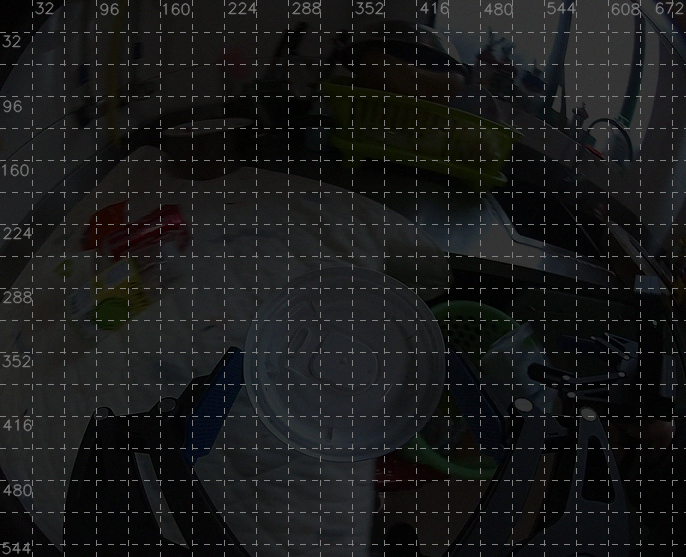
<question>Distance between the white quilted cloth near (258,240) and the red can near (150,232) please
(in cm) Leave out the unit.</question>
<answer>13.8</answer>
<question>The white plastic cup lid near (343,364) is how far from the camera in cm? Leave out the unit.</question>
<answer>11.6</answer>
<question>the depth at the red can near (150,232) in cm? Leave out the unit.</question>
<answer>23.7</answer>
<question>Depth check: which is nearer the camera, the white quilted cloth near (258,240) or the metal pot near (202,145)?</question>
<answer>white quilted cloth</answer>
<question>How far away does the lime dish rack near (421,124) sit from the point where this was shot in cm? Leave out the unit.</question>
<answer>42.7</answer>
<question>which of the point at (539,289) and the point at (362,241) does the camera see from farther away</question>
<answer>point at (539,289)</answer>
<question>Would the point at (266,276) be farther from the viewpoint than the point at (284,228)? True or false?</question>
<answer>false</answer>
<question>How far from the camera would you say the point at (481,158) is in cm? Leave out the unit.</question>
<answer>45.8</answer>
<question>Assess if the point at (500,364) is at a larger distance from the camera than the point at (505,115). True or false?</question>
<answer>false</answer>
